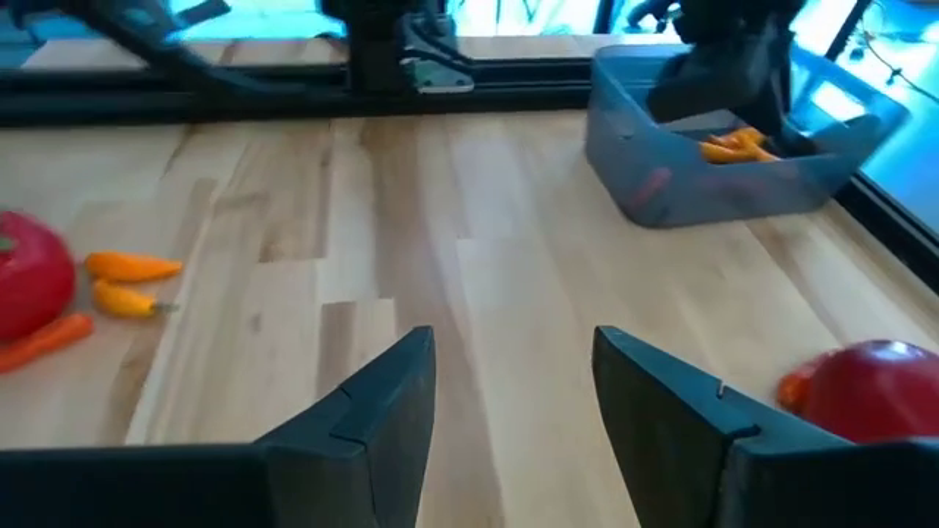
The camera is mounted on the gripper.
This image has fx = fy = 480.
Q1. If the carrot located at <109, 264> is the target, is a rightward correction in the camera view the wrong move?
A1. yes

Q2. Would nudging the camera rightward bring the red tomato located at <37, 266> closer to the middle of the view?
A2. no

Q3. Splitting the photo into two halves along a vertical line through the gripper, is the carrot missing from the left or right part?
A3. right

